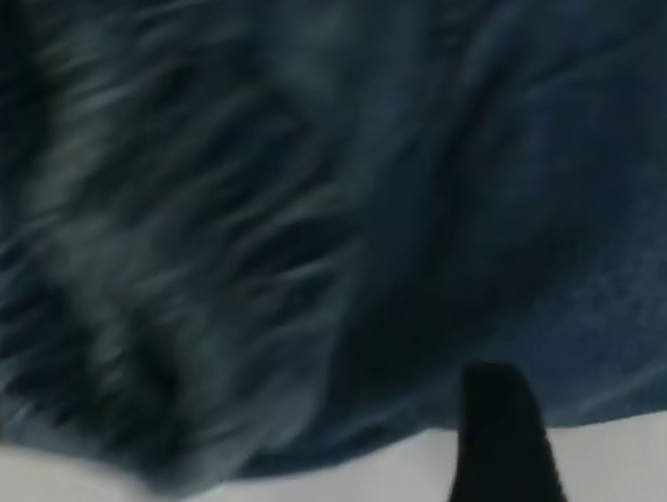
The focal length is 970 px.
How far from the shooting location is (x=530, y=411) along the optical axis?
0.369 ft

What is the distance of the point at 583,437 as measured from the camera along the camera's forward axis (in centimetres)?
28.8

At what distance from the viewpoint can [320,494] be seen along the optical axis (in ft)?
0.994

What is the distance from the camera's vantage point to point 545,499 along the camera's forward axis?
9.5 cm

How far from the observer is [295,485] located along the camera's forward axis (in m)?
0.303

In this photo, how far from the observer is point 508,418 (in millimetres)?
110

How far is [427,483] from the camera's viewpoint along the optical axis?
29.9 cm

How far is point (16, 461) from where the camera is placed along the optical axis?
0.317 meters

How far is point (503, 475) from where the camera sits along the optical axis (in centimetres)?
9.9
